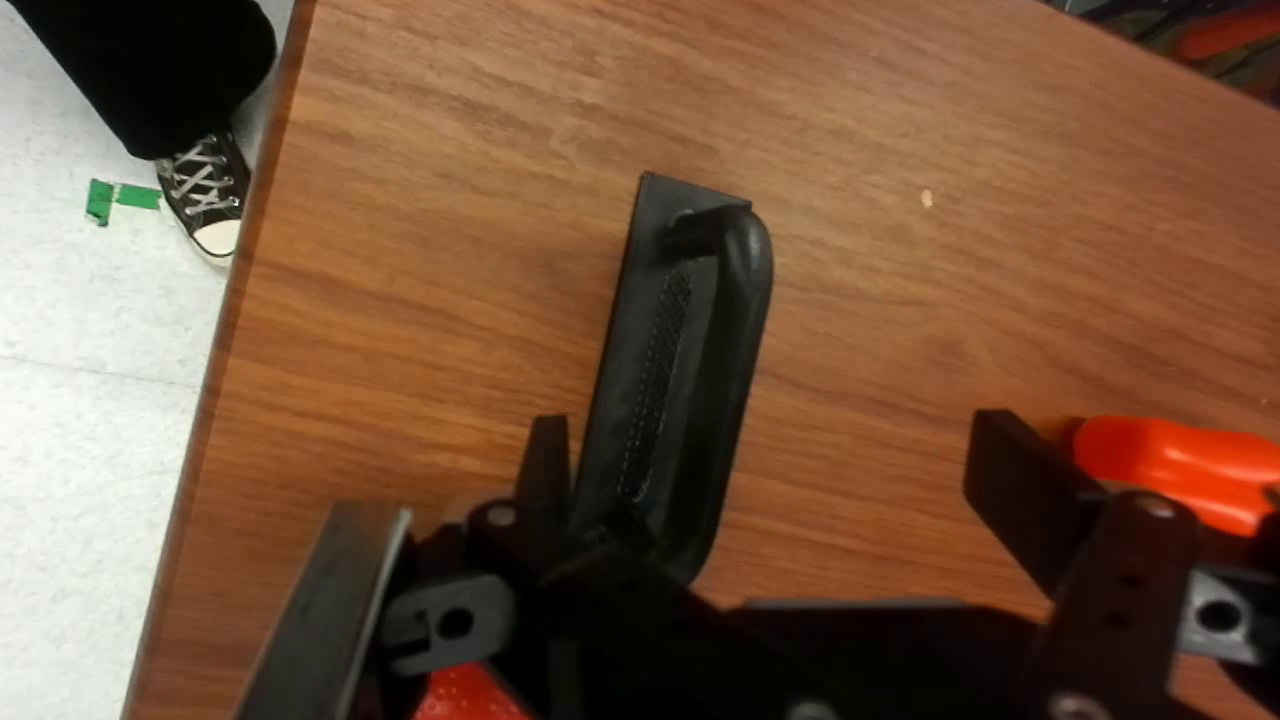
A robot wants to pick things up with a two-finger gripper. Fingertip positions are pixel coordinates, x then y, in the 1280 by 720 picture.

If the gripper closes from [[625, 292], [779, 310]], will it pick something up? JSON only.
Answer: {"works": true}

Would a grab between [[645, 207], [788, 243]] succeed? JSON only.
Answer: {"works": true}

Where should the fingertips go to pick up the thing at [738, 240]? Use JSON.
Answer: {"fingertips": [[582, 360], [794, 373]]}

